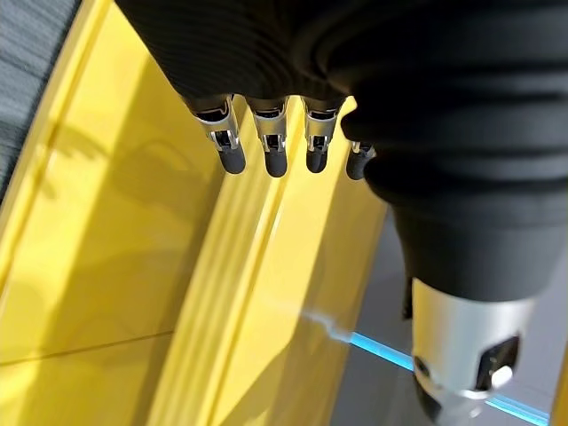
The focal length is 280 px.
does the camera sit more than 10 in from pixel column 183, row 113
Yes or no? Yes.
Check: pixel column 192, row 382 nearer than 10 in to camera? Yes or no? Yes.
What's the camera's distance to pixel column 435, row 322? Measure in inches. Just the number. 2.7
